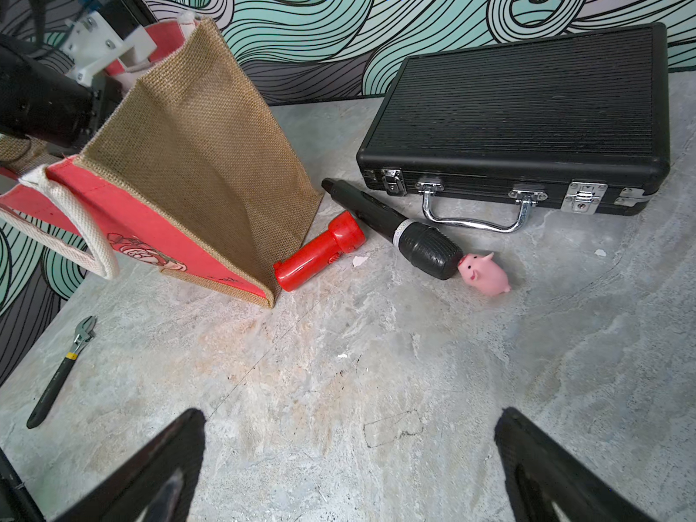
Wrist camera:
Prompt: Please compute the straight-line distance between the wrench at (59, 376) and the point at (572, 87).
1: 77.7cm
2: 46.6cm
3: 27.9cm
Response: 1: 77.7cm

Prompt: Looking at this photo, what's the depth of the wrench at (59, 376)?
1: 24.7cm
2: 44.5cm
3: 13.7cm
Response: 2: 44.5cm

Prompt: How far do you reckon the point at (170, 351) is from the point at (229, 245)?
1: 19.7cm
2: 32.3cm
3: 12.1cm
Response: 1: 19.7cm

